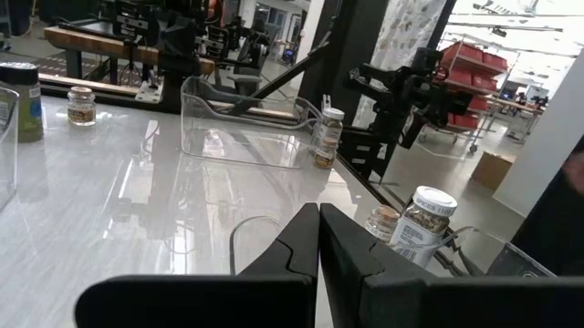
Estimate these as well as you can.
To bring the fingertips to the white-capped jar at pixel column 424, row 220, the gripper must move 13.0 cm to the right, 10.6 cm down and 18.2 cm forward.
